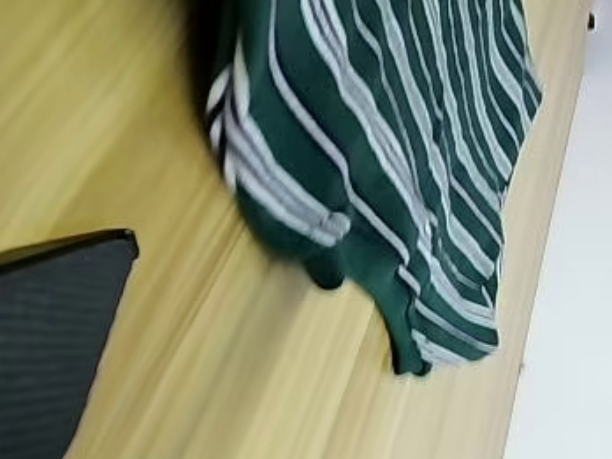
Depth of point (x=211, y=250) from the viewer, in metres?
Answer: roughly 0.124 m
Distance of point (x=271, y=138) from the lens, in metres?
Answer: roughly 0.126 m
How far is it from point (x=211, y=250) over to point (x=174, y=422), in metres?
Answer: roughly 0.038 m
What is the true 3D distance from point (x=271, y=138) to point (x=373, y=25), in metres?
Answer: roughly 0.056 m
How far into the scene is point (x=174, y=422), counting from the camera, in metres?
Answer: roughly 0.125 m
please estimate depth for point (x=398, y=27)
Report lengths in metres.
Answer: roughly 0.172 m
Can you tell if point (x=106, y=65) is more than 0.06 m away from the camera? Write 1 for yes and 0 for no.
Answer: 1
